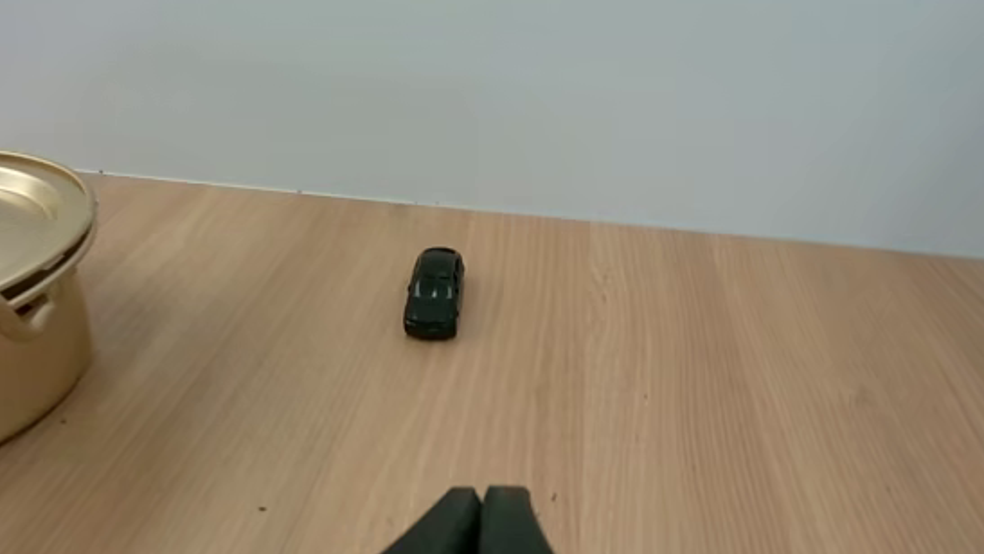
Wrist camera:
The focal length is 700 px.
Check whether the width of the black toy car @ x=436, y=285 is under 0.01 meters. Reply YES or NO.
NO
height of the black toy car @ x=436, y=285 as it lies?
The black toy car @ x=436, y=285 stands 0.022 meters high.
